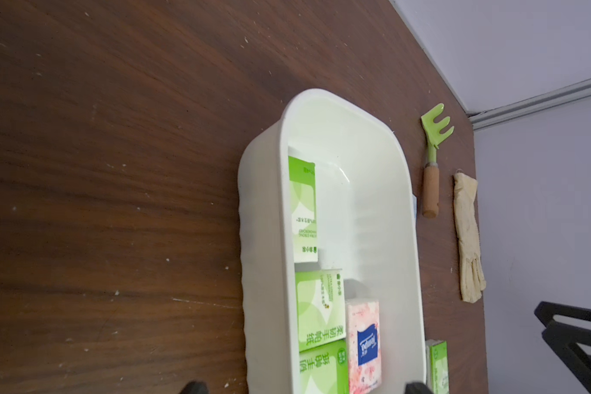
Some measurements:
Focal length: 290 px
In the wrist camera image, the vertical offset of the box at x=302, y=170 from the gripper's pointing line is 19 mm up.
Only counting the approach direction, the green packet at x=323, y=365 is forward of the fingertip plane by 82 mm.
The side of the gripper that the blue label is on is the right.
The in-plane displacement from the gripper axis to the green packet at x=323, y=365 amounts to 7 mm right and 98 mm down.
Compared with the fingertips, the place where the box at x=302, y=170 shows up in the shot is higher.
